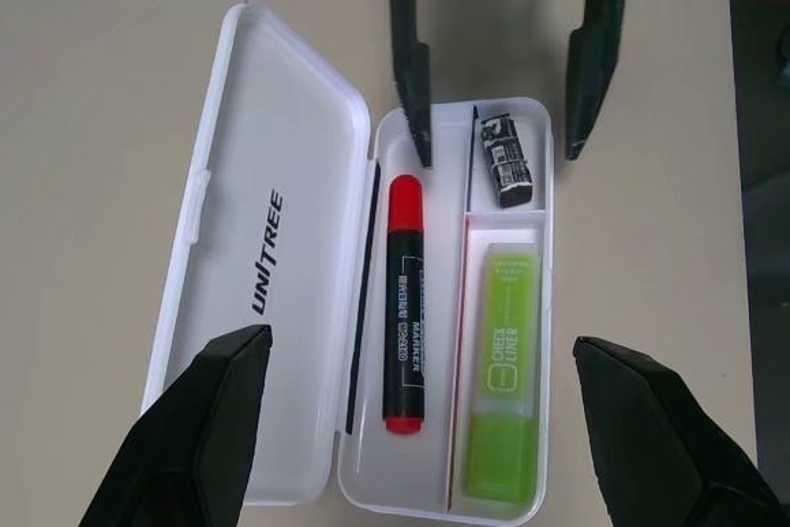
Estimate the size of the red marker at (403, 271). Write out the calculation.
Physical size ~ 12.5 cm
Edges: (403, 175), (403, 434)
Size in the image = 434 - 175 = 259 px
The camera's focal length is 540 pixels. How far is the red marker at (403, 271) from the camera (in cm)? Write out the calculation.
Distance = focal length * physical size / size in the image = 540 * 12.5 / 259 = 26.1 cm
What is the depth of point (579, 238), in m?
0.24
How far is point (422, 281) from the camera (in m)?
0.25
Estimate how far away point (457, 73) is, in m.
0.29
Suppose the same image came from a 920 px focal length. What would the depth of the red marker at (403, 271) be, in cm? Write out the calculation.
Distance = focal length * physical size / size in the image = 920 * 12.5 / 259 = 44.4 cm
